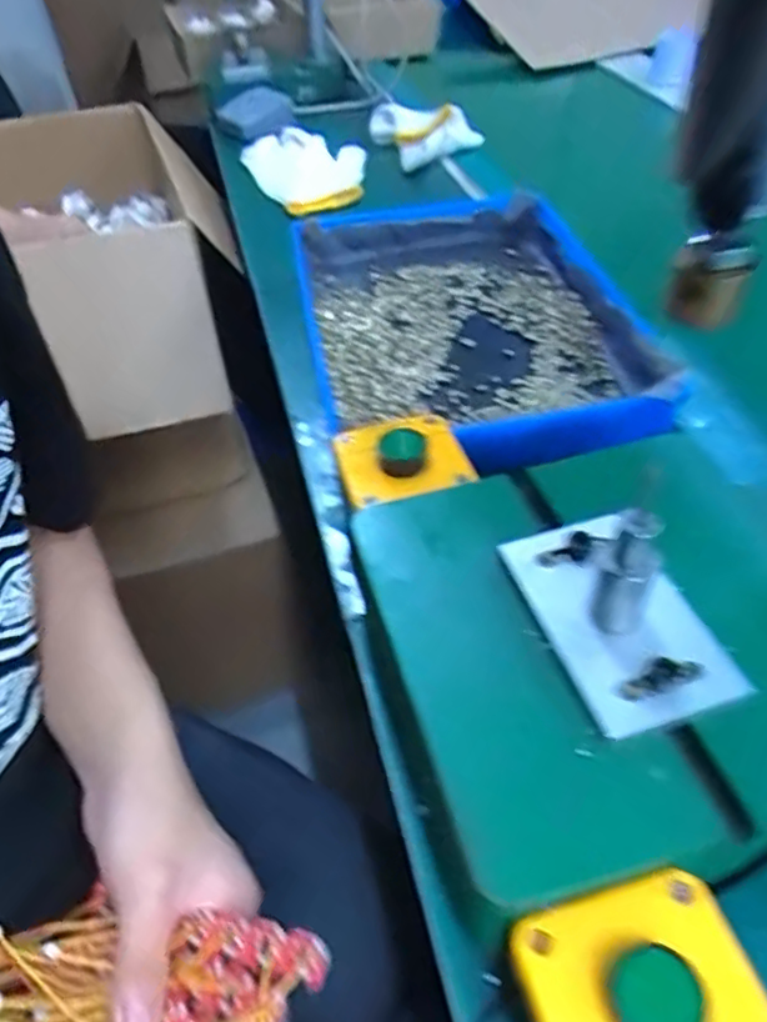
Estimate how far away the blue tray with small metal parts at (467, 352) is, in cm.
57.6
